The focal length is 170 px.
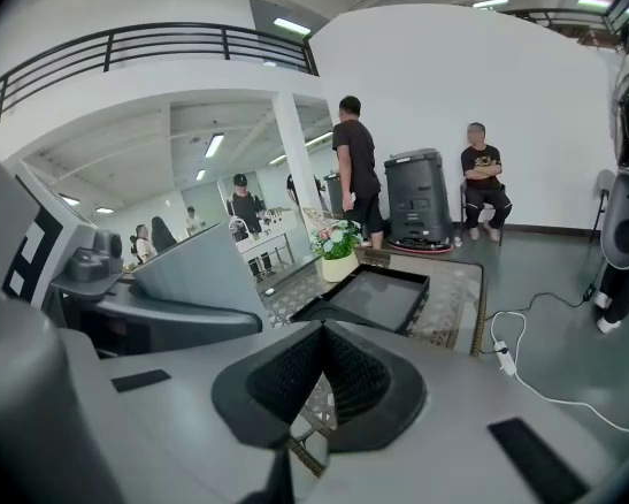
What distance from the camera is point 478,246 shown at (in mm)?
1393

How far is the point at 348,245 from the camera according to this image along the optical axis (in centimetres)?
53.5

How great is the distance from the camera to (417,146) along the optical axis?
1.77 m

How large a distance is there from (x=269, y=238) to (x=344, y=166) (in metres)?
1.28

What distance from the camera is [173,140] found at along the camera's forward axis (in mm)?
2159

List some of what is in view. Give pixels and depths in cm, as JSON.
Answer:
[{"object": "tray", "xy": [370, 294], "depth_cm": 45.6}]

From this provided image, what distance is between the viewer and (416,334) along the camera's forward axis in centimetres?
31.6

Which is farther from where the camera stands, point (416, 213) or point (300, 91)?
point (300, 91)

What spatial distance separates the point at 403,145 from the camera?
188.8cm

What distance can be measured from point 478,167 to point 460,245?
33.76 inches

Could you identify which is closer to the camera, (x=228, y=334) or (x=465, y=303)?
(x=228, y=334)

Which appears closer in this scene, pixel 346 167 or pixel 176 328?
pixel 176 328

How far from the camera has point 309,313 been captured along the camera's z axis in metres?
0.42

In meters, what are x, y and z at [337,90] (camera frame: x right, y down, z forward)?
(0.346, -2.573, 2.099)

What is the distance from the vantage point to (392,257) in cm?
61.3

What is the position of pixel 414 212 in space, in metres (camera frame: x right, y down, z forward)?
(1.002, -0.386, 1.558)

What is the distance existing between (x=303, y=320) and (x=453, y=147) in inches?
94.42

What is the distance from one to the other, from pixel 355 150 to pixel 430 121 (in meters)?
1.32
